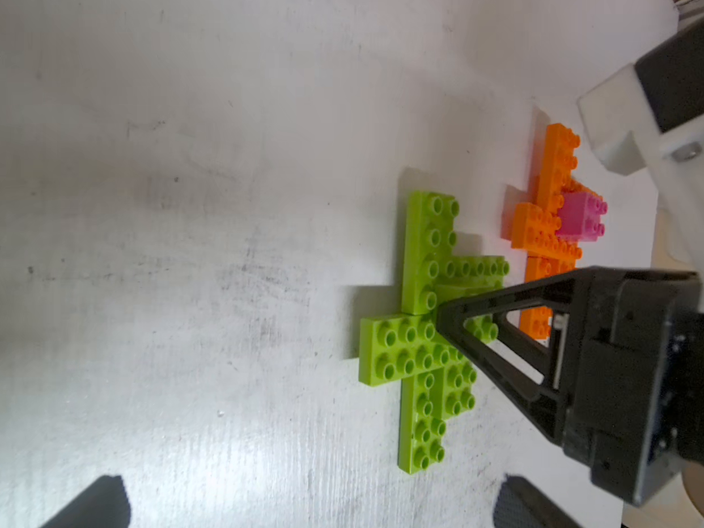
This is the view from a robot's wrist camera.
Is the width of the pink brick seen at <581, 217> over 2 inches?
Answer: no
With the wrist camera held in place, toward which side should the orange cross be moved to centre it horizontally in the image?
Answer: left
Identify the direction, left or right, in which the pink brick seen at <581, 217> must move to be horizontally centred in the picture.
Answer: left
